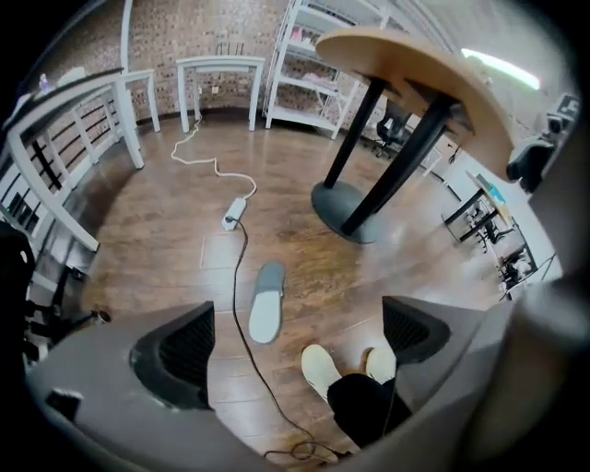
**Question:** Find a slipper. Give the pixel, then the depth in centimeters.
**Answer:** 265,302, 53.0 cm

